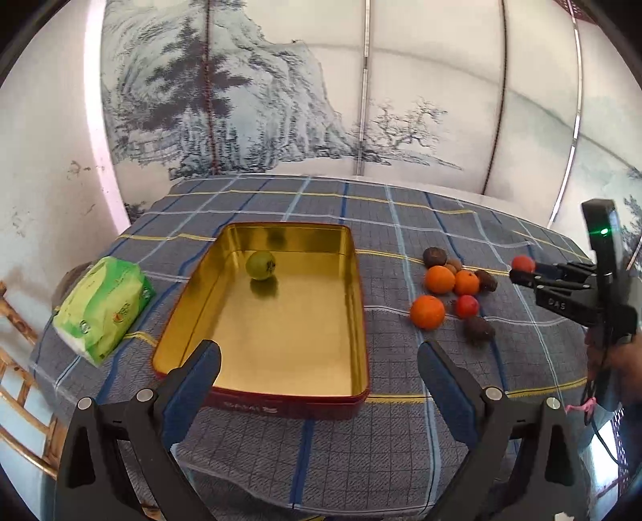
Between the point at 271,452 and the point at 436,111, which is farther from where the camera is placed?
the point at 436,111

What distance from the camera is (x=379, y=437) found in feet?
0.546

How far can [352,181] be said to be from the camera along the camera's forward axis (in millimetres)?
623

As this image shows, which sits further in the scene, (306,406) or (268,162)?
(268,162)

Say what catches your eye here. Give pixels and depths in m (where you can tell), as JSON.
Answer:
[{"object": "gold-lined red tin", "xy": [360, 305], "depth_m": 0.223}, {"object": "bamboo chair", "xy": [16, 321]}, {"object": "small red fruit", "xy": [466, 305], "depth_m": 0.255}, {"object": "green tissue pack", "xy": [104, 307]}, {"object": "painted wall panel", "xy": [281, 100], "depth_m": 0.625}]

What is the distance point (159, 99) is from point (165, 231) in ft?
1.900

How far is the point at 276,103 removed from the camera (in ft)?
2.067

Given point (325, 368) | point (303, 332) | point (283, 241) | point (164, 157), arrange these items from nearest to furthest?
point (325, 368) → point (303, 332) → point (283, 241) → point (164, 157)

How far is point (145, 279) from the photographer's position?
262 millimetres

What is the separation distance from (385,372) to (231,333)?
0.162m

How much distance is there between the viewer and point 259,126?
67.5 centimetres

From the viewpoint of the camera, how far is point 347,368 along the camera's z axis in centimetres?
22.2

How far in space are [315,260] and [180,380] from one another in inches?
11.20

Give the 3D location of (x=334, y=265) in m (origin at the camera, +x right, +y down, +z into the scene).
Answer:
(0.020, -0.009, 0.340)

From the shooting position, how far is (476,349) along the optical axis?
0.230m

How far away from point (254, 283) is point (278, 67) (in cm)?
67.8

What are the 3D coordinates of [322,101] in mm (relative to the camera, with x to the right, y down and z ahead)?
(9, -531, 634)

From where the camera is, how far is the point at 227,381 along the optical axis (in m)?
0.204
